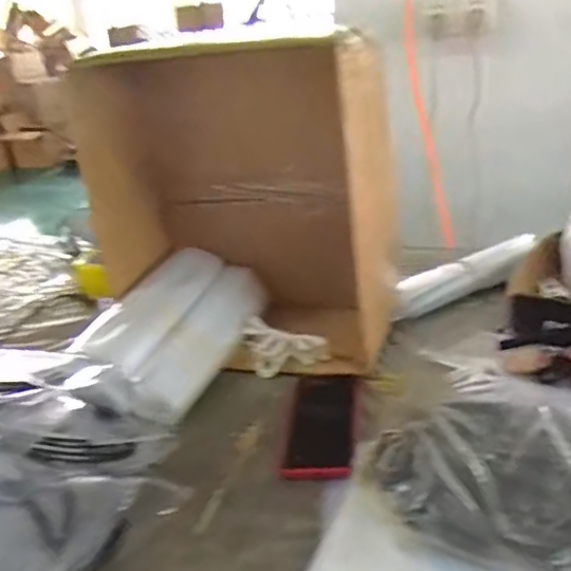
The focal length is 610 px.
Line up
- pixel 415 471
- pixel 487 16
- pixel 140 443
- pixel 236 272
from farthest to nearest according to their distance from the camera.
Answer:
1. pixel 487 16
2. pixel 236 272
3. pixel 140 443
4. pixel 415 471

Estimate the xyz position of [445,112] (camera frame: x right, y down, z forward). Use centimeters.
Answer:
(38.4, -41.5, 145.8)

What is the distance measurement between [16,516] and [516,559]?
0.382 meters

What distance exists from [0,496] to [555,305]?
1.980ft

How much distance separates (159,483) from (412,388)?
300 millimetres

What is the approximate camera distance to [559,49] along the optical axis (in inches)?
55.19

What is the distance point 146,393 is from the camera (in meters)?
0.713

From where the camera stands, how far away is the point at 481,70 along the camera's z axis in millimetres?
1421

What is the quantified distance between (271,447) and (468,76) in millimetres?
1114

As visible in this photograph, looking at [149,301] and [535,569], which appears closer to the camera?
[535,569]

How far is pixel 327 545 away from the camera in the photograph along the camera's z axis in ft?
1.649

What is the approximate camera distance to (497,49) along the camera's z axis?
4.610ft

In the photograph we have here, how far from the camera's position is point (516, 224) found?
1.559 metres

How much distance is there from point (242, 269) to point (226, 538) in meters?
0.422

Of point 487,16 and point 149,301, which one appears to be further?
point 487,16

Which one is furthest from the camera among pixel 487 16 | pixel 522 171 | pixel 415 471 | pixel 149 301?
pixel 522 171

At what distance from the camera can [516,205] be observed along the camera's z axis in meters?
1.542

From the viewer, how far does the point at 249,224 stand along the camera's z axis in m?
0.874

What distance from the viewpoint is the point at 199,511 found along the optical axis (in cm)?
57.8

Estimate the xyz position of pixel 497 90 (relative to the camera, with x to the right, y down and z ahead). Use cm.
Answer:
(50.4, -46.3, 144.1)

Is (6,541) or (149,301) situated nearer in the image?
(6,541)

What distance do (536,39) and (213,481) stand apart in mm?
1269

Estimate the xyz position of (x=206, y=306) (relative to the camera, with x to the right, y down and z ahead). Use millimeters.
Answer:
(-106, 28, 828)
